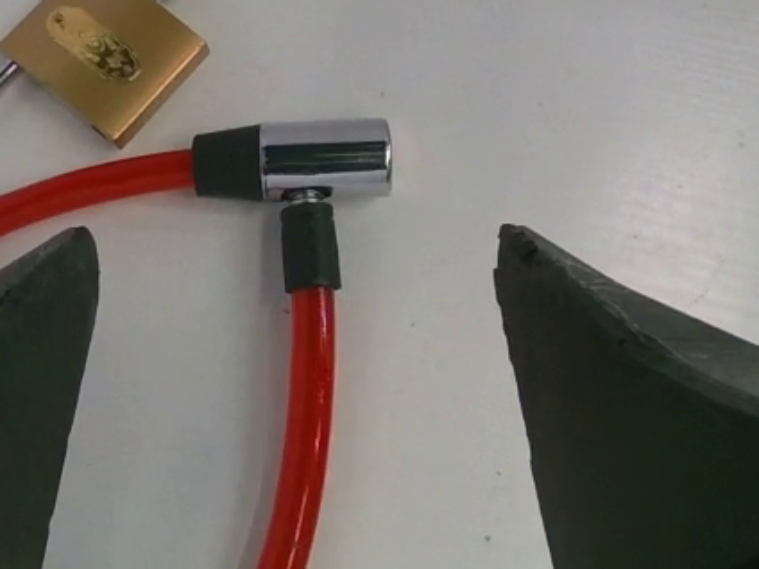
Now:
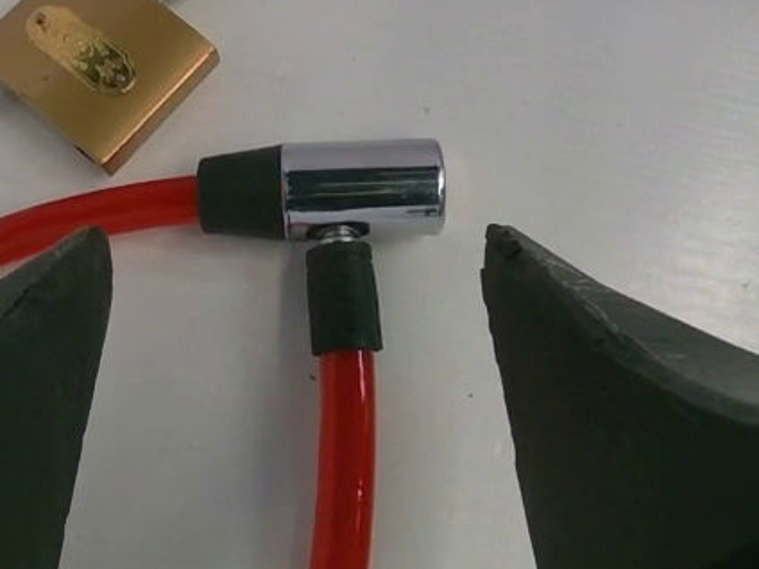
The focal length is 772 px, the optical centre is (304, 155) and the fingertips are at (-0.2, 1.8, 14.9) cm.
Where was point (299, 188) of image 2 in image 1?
[275, 159]
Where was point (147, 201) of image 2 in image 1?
[150, 170]
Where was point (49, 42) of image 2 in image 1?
[66, 37]
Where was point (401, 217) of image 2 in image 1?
[359, 182]
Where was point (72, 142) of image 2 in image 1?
[88, 121]
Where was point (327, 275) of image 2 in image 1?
[297, 229]
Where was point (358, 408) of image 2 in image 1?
[321, 337]
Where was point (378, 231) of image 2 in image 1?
[339, 194]
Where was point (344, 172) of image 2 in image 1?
[311, 146]
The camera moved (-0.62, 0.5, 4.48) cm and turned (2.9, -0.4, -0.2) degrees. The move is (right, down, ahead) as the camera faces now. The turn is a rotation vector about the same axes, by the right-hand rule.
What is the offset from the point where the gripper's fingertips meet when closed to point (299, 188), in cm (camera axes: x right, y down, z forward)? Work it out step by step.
Same point in image 1: (275, 159)
Lens distortion: small
With the camera's turn undone = (275, 159) rotated by (-2.9, 0.4, 0.2) degrees = (280, 198)
Disparity in x = 280 - 299 = -19 px
Pixels from centre = 280 - 304 = -24 px
Depth = (focal length * move right - pixels from centre * move ahead) / disparity = (772 * (-0.62) - (-24) * 4.48) / (-19) = (-478.64 - (-107.52)) / (-19) = -371.12 / (-19) = 19.5 cm
Right of the camera = (x - centre x) * depth / focal length = (299 - 304) * 19.5 / 772 = -0.1 cm
Down from the camera = (y - centre y) * depth / focal length = (188 - 155) * 19.5 / 772 = 0.8 cm
Offset = (right, down, depth) - fingertips = (-0.1, 0.8, 19.5) - (-0.2, 1.8, 14.9) = (0.1, -1.0, 4.6) cm
Between the fingers? no
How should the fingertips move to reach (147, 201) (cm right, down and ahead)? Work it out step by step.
Same point in image 1: (150, 170)
Lens distortion: small
With the camera's turn undone = (150, 170) rotated by (-2.9, 0.4, 0.2) degrees = (155, 209)
Disparity in x = 155 - 147 = 8 px, too small to triangulate
Depth: about 20.2 cm
Right of the camera = (x - centre x) * depth / focal length = (147 - 304) * 20.2 / 772 = -4.1 cm
Down from the camera = (y - centre y) * depth / focal length = (201 - 155) * 20.2 / 772 = 1.2 cm
Offset = (right, down, depth) - fingertips = (-4.1, 1.2, 20.2) - (-0.2, 1.8, 14.9) = (-3.9, -0.6, 5.3) cm
Between the fingers? no
